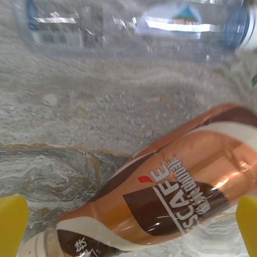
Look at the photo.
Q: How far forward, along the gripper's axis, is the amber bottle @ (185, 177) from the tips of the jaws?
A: 21 mm
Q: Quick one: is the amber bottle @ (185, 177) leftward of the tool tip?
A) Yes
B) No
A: B
